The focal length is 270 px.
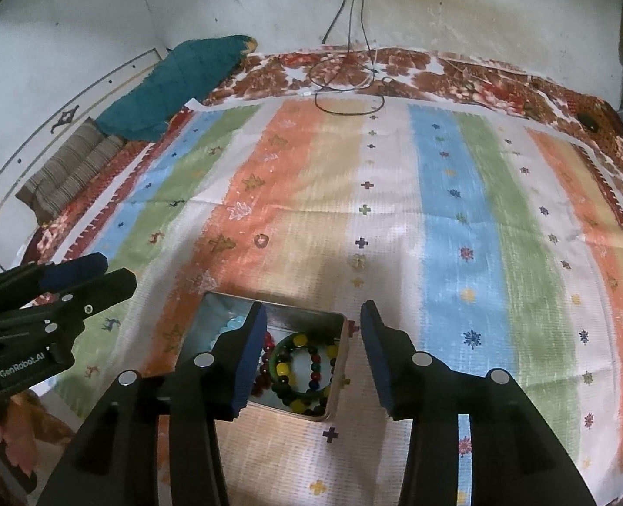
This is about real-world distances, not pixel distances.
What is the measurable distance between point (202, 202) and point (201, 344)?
0.263 metres

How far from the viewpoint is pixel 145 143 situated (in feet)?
2.057

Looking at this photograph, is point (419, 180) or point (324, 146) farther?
point (324, 146)

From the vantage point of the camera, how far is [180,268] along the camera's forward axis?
342 millimetres

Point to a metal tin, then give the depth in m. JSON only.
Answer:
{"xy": [337, 370], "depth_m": 0.207}

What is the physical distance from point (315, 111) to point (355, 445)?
0.632 meters

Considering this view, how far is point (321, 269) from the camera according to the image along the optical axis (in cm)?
32.3

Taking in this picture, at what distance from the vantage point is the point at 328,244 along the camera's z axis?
345mm

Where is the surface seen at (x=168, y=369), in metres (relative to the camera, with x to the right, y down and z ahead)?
(-0.163, 0.134, 0.253)

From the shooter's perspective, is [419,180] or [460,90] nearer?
[419,180]

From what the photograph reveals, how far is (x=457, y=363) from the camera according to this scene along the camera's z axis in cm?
22.8

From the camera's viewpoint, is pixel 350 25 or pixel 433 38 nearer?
pixel 433 38

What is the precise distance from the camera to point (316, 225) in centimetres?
36.5

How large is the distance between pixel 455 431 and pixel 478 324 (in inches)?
9.99

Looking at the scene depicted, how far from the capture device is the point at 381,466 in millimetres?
179

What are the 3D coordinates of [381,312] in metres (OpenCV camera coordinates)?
(0.076, 0.065, 0.279)

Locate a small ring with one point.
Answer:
(260, 240)

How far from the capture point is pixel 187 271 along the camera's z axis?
33.4cm

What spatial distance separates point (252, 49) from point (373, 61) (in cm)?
50.6
